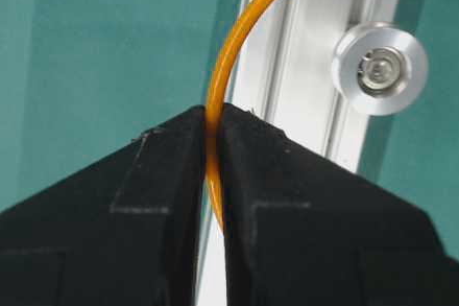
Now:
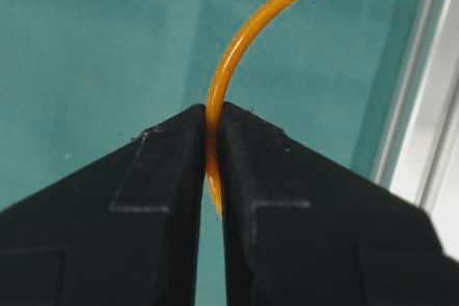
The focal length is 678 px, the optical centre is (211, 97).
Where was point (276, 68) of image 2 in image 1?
[119, 23]
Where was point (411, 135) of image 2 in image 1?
[243, 77]
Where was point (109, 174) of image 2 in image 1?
on the gripper
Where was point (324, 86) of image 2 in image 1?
[167, 37]
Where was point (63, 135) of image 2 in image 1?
out of view
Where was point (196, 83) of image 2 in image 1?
[41, 42]
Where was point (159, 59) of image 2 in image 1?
[4, 20]
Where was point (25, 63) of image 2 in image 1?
out of view
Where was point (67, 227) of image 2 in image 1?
on the gripper
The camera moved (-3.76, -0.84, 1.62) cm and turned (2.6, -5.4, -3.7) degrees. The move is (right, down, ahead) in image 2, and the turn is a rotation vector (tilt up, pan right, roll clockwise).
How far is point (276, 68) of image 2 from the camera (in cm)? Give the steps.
Same point in image 1: (119, 23)
Lens distortion: small
Corrected for the turn = (119, 23) rotated by (-2.6, 5.4, 3.7) degrees = (188, 51)
Parallax in x = 188 - 276 = -88 px
Pixels from centre = 188 - 211 = -23 px
Depth = (focal length * move right - pixels from centre * move ahead) / parallax = (678 * (-3.76) - (-23) * 1.62) / (-88) = (-2549.28 - (-37.26)) / (-88) = -2512.02 / (-88) = 28.5 cm
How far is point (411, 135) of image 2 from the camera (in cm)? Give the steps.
Same point in image 1: (243, 77)
Lens distortion: small
Corrected for the turn = (243, 77) rotated by (-2.6, 5.4, 3.7) degrees = (308, 112)
Parallax in x = 308 - 411 = -103 px
Pixels from centre = 308 - 211 = 97 px
Depth = (focal length * move right - pixels from centre * move ahead) / parallax = (678 * (-3.76) - 97 * 1.62) / (-103) = (-2549.28 - 157.14) / (-103) = -2706.42 / (-103) = 26.3 cm
